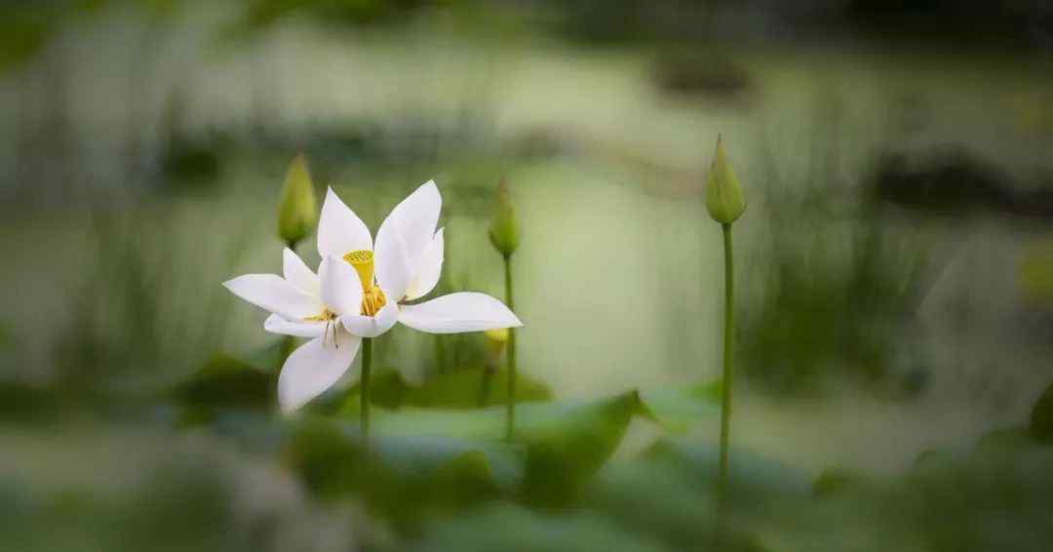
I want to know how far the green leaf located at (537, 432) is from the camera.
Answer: 1.250m
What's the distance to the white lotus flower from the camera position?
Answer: 1.155m
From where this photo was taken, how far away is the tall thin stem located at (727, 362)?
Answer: 1.197m
